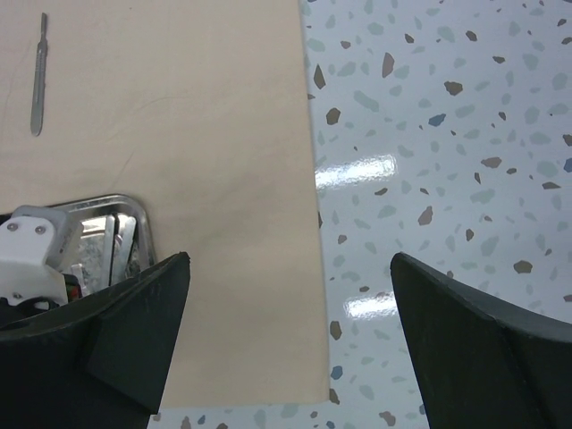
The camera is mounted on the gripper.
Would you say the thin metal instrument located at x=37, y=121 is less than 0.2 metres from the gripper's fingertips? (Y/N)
N.
